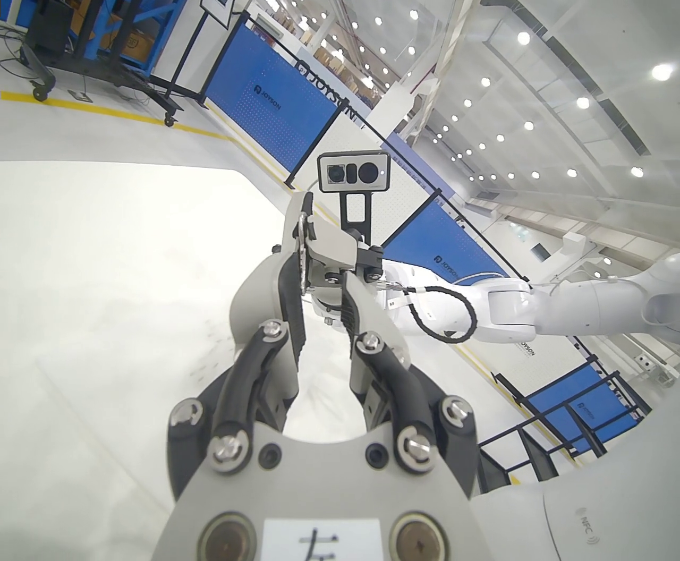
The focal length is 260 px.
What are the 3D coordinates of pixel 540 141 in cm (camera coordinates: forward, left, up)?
(434.7, -380.0, 252.5)

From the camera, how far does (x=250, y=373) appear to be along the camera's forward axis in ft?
0.248

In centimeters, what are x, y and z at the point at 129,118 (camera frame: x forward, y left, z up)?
(174.3, 147.4, 117.9)

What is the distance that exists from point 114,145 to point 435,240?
9.657 ft

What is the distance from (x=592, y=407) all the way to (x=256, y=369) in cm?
468.6

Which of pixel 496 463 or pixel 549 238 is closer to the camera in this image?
pixel 496 463

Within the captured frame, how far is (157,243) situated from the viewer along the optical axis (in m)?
0.336

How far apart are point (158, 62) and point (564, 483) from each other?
145.62 inches

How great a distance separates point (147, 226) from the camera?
1.121 feet

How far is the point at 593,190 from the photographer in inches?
166.57

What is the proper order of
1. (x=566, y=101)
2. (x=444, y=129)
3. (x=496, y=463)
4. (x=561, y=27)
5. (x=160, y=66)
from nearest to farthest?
(x=496, y=463) < (x=160, y=66) < (x=561, y=27) < (x=566, y=101) < (x=444, y=129)

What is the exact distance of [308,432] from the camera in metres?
0.306

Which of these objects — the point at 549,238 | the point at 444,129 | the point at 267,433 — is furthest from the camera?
the point at 444,129

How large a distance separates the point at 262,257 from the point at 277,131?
9.873 ft

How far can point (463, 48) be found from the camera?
4036mm

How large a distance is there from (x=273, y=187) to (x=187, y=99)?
4.759ft

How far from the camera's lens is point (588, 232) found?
4.486 meters

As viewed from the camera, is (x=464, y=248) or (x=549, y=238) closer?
(x=464, y=248)

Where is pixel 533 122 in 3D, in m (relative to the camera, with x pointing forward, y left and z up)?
(4.152, -3.524, 2.745)

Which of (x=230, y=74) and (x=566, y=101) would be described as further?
(x=566, y=101)

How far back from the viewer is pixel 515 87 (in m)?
3.876

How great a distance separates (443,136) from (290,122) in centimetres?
457.6

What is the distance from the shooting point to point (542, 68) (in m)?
3.293
